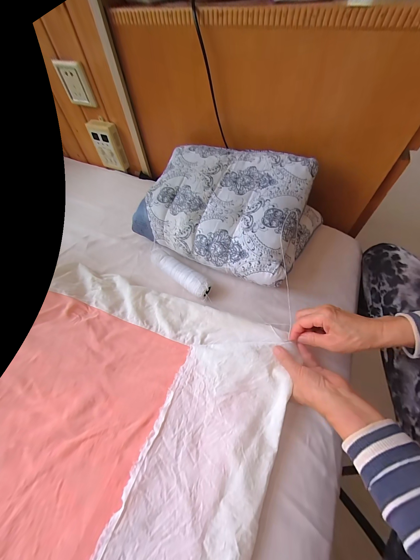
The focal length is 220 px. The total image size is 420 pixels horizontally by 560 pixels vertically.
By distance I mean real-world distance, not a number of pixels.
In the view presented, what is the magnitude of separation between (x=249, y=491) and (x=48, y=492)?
258 millimetres

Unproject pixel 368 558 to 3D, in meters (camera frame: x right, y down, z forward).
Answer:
(0.397, 0.698, 0.540)

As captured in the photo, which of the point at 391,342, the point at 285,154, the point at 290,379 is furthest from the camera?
the point at 285,154

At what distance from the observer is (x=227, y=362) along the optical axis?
0.346 m

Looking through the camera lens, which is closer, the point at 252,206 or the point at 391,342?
the point at 391,342

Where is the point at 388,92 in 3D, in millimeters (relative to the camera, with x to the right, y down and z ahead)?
(315, -331, 379)

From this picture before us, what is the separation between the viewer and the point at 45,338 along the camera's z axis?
0.378m

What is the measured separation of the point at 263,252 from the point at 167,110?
1.431 ft

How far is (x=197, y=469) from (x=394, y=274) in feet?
1.529

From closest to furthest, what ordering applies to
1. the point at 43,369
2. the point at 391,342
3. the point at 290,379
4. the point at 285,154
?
the point at 391,342
the point at 290,379
the point at 43,369
the point at 285,154

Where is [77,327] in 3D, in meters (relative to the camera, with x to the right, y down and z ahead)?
(-0.238, 0.084, 0.386)

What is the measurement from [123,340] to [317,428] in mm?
335

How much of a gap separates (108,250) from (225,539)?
1.693ft

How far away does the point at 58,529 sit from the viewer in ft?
0.850

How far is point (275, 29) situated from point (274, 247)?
0.341 m

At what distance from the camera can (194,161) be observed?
0.481 meters

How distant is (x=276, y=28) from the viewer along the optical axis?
33.4cm

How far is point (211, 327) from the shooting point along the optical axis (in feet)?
1.268

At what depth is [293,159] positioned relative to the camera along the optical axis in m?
0.424

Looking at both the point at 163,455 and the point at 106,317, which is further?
the point at 106,317

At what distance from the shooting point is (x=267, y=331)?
361 mm

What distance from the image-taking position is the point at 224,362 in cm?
34.7

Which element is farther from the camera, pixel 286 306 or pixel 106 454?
pixel 286 306
